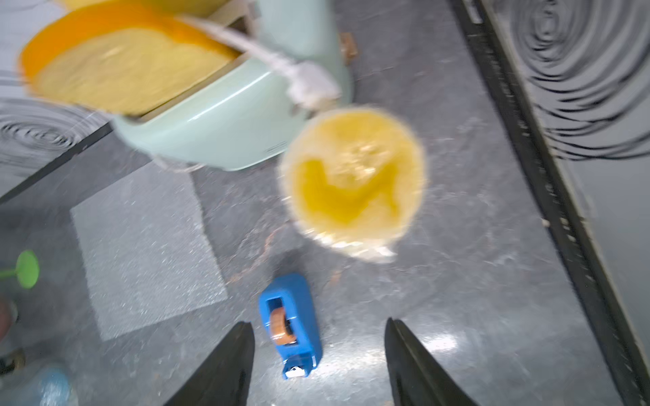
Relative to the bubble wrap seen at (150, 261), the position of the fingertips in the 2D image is lower.
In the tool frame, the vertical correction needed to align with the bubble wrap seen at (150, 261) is 7 in down.
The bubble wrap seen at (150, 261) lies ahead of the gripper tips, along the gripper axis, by 10 in.
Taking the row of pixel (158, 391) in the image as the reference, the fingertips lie above it.
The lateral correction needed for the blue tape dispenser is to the left.
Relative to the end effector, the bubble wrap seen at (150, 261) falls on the left.
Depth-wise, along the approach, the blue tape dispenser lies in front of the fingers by 5 in.
